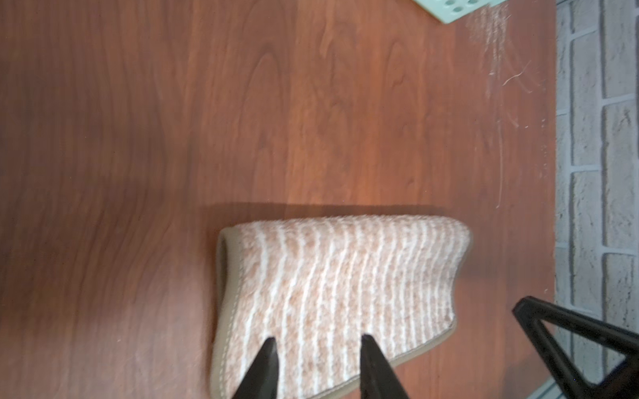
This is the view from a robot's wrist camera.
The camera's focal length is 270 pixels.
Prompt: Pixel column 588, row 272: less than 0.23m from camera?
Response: No.

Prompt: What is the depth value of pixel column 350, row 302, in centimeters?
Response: 20.3cm.

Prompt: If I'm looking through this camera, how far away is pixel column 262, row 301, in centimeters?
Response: 15.8cm.

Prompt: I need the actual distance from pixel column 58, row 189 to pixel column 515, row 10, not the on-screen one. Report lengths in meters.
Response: 0.555m.

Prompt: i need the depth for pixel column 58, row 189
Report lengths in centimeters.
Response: 12.0cm.

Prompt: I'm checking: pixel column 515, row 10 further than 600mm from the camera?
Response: No.

